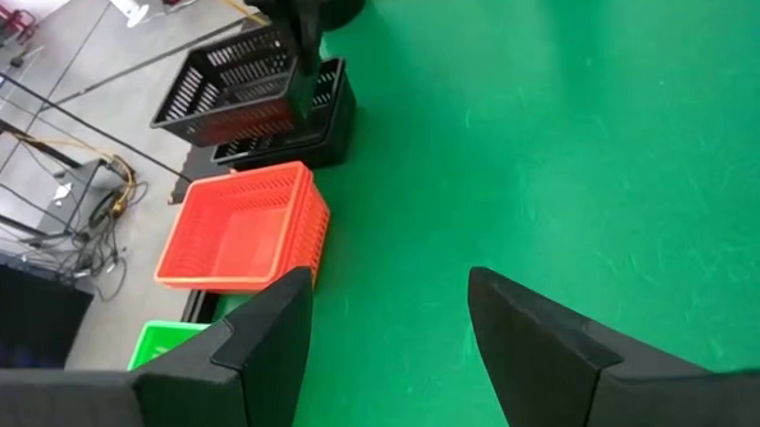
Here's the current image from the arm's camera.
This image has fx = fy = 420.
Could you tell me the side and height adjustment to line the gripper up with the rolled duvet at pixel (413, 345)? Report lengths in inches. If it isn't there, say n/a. n/a
